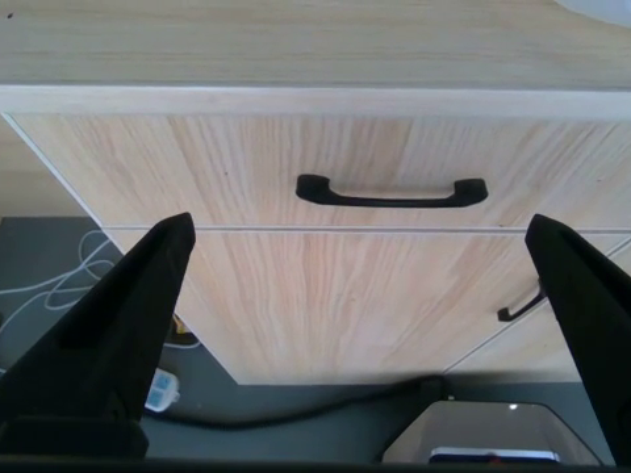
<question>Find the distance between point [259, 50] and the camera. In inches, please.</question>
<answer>Approximately 9.1in</answer>
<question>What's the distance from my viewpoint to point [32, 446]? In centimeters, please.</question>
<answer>Approximately 6.3cm</answer>
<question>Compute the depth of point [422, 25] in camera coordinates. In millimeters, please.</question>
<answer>Approximately 242mm</answer>
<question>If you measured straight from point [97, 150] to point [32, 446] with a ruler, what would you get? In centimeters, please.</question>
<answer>Approximately 23.1cm</answer>
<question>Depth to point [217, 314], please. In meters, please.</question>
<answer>Approximately 0.519m</answer>
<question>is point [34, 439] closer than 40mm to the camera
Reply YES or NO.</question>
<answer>NO</answer>
